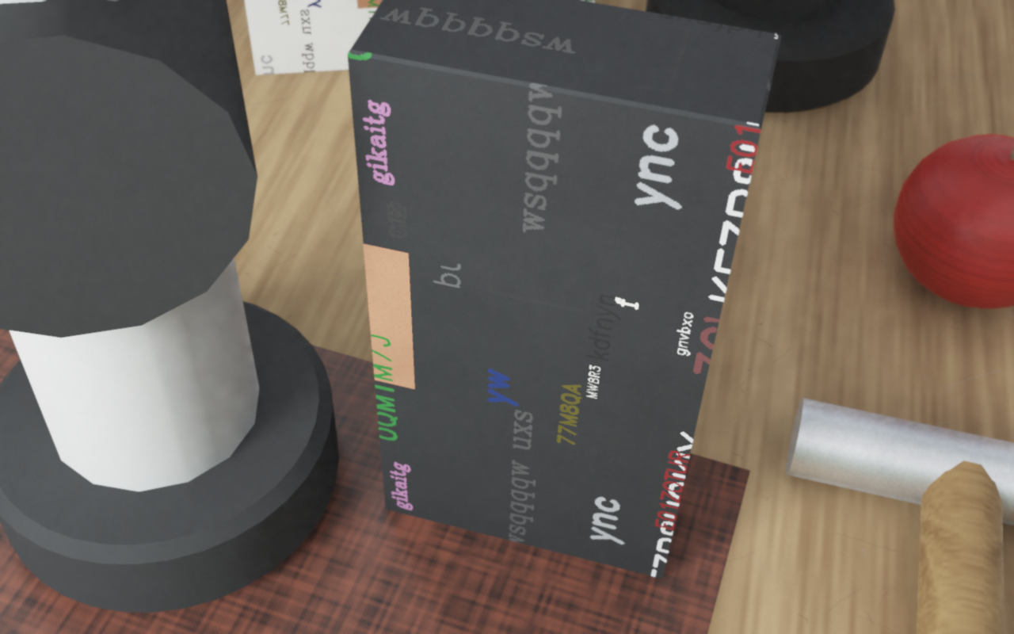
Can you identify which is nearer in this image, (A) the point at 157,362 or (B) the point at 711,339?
(B) the point at 711,339

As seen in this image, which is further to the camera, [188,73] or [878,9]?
[878,9]

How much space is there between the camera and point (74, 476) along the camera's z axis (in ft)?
1.194

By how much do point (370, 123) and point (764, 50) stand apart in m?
0.092

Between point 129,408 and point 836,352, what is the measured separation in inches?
10.18

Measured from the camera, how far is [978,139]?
1.477ft

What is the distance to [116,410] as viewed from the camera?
0.334 metres

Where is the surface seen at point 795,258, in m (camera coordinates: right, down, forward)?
(0.117, -0.024, 0.490)

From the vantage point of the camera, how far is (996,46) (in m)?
0.600

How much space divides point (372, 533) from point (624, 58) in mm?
191

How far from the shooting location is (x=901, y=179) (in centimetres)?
52.6

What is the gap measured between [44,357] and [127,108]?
100 millimetres

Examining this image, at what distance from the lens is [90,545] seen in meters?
0.348

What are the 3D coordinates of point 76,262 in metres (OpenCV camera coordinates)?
(-0.098, -0.012, 0.276)

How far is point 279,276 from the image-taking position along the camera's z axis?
0.475 metres

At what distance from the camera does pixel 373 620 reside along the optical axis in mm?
372

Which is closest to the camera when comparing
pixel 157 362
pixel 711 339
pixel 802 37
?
pixel 711 339
